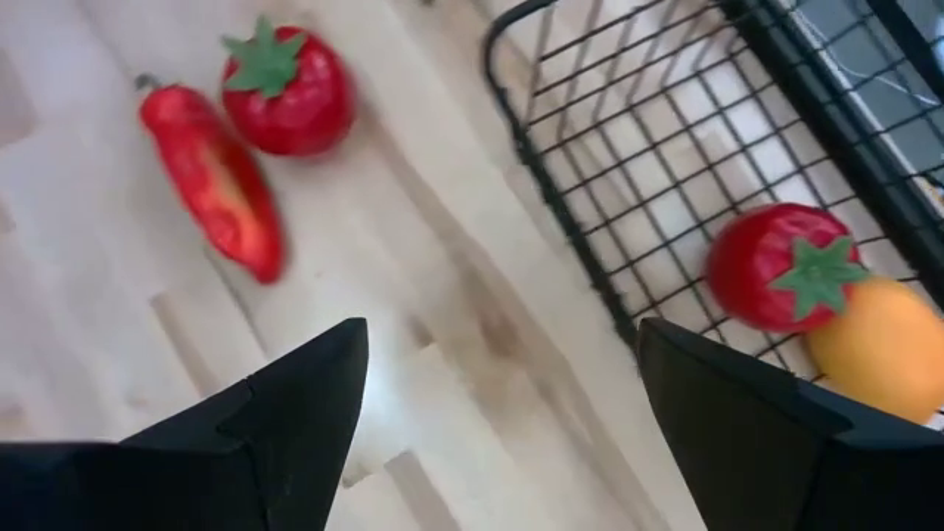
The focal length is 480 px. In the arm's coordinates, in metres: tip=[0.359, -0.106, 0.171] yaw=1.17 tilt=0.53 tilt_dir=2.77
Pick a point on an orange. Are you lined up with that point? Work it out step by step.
Orange: pixel (885, 344)
Going straight down, the gripper lands at: (491, 342)
Offset right in the picture ≈ 0.193 m
Offset up in the picture ≈ -0.001 m
Picture right, in the arm's axes = (cos(yaw), sin(yaw)) = (cos(1.17), sin(1.17)) = (0.390, 0.921)
Picture up, in the arm's axes = (-sin(yaw), cos(yaw)) = (-0.921, 0.390)
Move = offset right · picture right + offset up · picture up = 0.193 · (0.390, 0.921) + (-0.001) · (-0.921, 0.390) = (0.076, 0.177) m
New position = tip + move = (0.359, -0.106) + (0.076, 0.177) = (0.435, 0.071) m
Length of the move = √(0.076² + 0.177²) = 0.193 m
Lined up (within 0.02 m)? 0.193 ≥ 0.02, so no
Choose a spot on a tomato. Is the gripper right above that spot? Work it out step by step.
Tomato: pixel (779, 266)
Going straight down, the gripper lands at: (491, 342)
Offset right in the picture ≈ 0.139 m
Offset up in the picture ≈ 0.037 m
Picture right, in the arm's axes = (cos(yaw), sin(yaw)) = (cos(1.17), sin(1.17)) = (0.390, 0.921)
Picture up, in the arm's axes = (-sin(yaw), cos(yaw)) = (-0.921, 0.390)
Move = offset right · picture right + offset up · picture up = 0.139 · (0.390, 0.921) + 0.037 · (-0.921, 0.390) = (0.020, 0.142) m
New position = tip + move = (0.359, -0.106) + (0.020, 0.142) = (0.379, 0.036) m
Length of the move = √(0.020² + 0.142²) = 0.143 m
Lined up (within 0.02 m)? 0.143 ≥ 0.02, so no
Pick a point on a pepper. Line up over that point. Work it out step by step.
Pepper: pixel (216, 179)
Going straight down, the gripper lands at: (491, 342)
Offset right in the picture ≈ -0.150 m
Offset up in the picture ≈ 0.087 m
Picture right, in the arm's axes = (cos(yaw), sin(yaw)) = (cos(1.17), sin(1.17)) = (0.390, 0.921)
Picture up, in the arm's axes = (-sin(yaw), cos(yaw)) = (-0.921, 0.390)
Move = offset right · picture right + offset up · picture up = -0.150 · (0.390, 0.921) + 0.087 · (-0.921, 0.390) = (-0.139, -0.104) m
New position = tip + move = (0.359, -0.106) + (-0.139, -0.104) = (0.220, -0.210) m
Length of the move = √((-0.139)² + (-0.104)²) = 0.174 m
Lined up before moving (within 0.02 m)? 0.174 ≥ 0.02, so no
